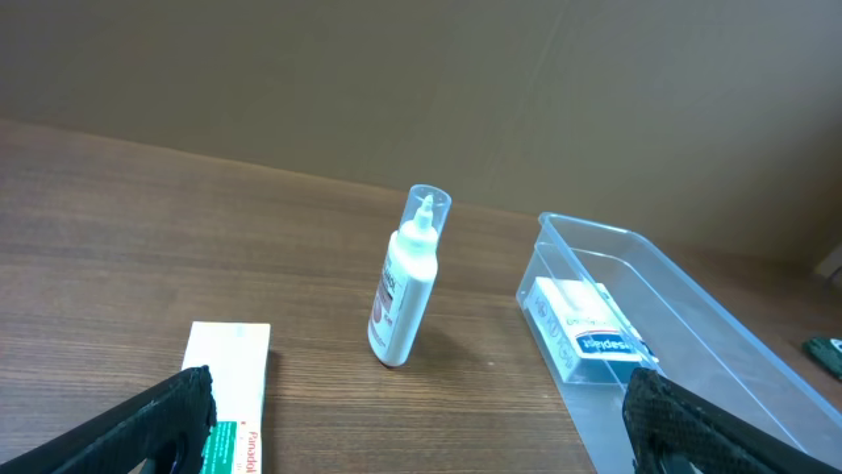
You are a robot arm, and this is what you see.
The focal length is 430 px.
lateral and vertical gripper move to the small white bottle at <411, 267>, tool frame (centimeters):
1 left and 7 down
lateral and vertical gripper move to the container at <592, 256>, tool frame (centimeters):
18 right and 15 down
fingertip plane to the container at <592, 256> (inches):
13
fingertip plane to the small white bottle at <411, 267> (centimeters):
18
